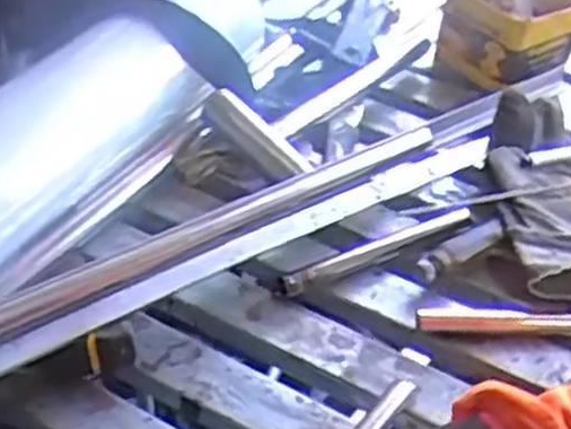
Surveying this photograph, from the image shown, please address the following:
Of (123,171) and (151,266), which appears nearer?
(151,266)

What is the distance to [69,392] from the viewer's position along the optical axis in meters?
0.62

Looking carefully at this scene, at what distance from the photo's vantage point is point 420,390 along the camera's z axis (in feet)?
2.12

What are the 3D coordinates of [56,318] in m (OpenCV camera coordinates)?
(-0.164, 0.075, 0.622)

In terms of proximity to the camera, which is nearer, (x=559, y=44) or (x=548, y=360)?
(x=548, y=360)

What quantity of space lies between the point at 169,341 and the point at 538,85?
526 millimetres

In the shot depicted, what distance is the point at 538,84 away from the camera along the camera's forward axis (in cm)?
96.6

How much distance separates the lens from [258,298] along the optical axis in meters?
0.71

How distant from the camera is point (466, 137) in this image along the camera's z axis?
852mm

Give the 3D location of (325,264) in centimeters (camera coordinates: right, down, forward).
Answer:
(3.3, 4.2, 72.3)

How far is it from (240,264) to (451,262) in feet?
0.58

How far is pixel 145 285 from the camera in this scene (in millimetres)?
656

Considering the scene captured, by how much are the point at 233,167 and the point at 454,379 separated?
0.31 metres

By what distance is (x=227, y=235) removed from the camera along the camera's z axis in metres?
0.70

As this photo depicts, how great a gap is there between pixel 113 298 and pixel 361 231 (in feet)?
0.73

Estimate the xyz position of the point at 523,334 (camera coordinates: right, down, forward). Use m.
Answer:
(0.188, 0.095, 0.696)

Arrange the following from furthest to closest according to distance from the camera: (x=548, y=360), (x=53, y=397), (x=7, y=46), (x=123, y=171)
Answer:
(x=7, y=46)
(x=123, y=171)
(x=548, y=360)
(x=53, y=397)

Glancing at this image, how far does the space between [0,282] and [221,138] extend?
258 millimetres

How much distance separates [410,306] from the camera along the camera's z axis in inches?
28.94

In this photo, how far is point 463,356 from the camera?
0.68 m

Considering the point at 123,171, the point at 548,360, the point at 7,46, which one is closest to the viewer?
the point at 548,360

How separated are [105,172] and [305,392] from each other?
0.27 metres

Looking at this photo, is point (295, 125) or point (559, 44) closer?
point (295, 125)
